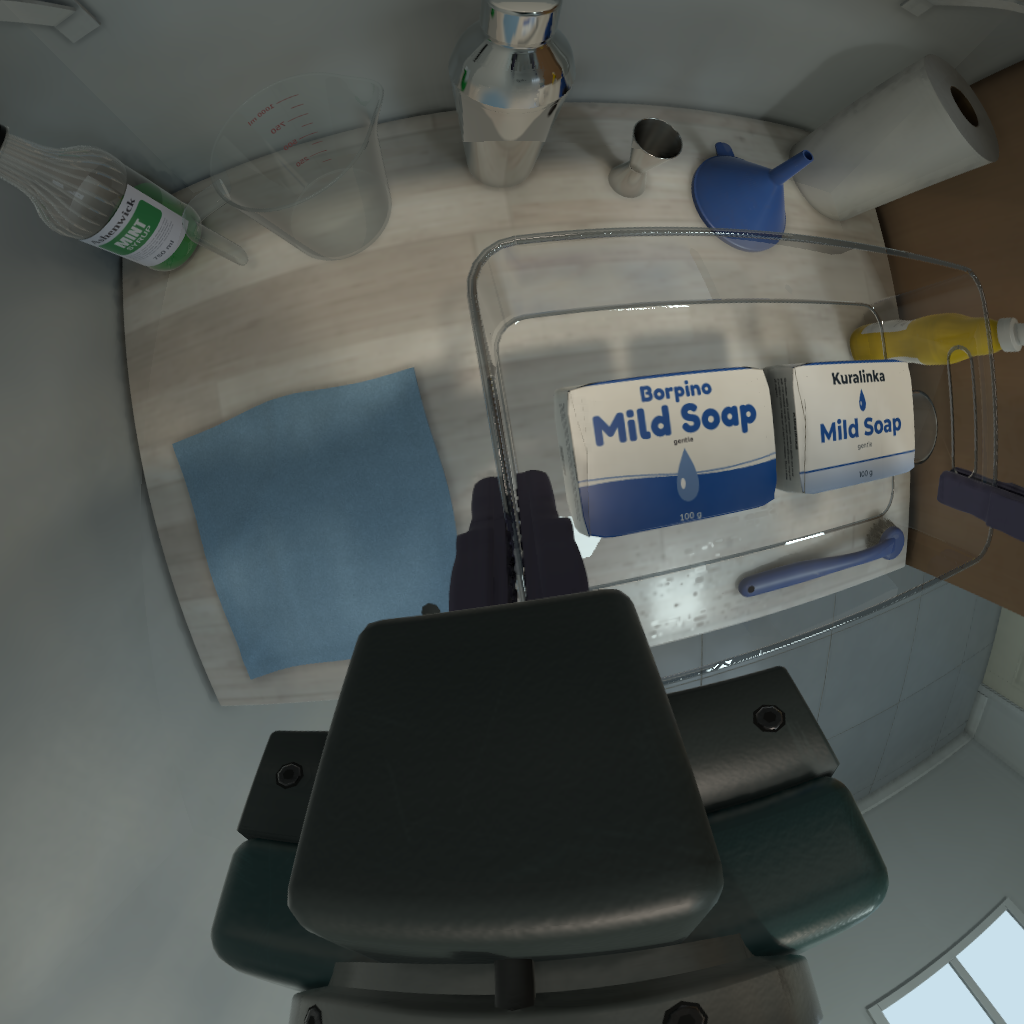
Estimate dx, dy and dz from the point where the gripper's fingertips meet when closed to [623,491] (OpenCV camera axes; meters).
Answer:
(0.042, -0.002, 0.010)

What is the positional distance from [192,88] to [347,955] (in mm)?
477

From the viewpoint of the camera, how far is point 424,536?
42.4 cm

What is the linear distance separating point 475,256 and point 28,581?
0.470m

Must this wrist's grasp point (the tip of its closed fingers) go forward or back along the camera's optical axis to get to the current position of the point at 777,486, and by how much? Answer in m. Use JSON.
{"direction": "forward", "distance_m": 0.036}

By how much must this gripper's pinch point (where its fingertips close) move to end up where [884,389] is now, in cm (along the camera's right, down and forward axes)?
(18.6, -5.5, 1.1)

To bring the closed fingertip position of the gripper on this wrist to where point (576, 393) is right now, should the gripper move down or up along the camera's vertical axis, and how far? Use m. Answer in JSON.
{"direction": "up", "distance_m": 0.038}

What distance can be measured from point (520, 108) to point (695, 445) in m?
0.246

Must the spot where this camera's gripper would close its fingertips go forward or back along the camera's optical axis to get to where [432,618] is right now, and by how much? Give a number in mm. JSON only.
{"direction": "back", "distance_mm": 118}

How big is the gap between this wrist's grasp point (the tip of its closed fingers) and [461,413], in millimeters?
257

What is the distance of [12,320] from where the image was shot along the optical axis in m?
0.206

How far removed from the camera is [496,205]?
370 mm

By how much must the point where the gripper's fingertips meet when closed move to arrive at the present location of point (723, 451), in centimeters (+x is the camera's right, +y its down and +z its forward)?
(8.6, -1.9, 1.0)

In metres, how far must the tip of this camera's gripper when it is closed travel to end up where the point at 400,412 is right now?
0.264

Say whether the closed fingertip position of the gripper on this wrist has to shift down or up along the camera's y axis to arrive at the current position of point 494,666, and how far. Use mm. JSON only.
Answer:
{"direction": "down", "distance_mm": 20}

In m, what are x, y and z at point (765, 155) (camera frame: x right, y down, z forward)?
(0.284, -0.400, 0.369)

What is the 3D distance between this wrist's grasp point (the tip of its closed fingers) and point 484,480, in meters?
0.013

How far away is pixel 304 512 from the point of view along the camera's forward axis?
411 millimetres

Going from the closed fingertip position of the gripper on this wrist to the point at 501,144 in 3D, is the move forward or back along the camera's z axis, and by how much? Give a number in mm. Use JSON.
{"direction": "forward", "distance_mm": 108}

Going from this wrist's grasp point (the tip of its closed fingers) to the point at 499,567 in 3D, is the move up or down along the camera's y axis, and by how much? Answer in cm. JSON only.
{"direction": "down", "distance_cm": 2.0}
